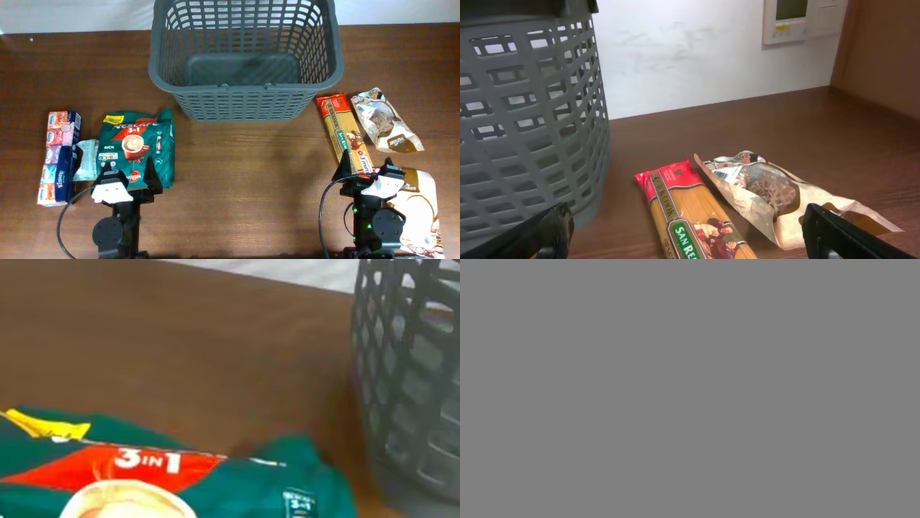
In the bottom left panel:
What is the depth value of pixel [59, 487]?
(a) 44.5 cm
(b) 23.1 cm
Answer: (b) 23.1 cm
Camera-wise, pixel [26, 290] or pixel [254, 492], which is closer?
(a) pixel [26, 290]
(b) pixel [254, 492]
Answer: (b) pixel [254, 492]
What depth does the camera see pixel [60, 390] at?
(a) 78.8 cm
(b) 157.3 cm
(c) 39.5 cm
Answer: (c) 39.5 cm
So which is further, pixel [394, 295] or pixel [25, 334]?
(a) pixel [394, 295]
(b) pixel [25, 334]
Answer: (b) pixel [25, 334]
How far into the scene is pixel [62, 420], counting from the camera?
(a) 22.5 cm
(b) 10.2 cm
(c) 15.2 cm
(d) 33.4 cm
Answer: (d) 33.4 cm
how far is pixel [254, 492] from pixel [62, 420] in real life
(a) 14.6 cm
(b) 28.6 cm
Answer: (a) 14.6 cm
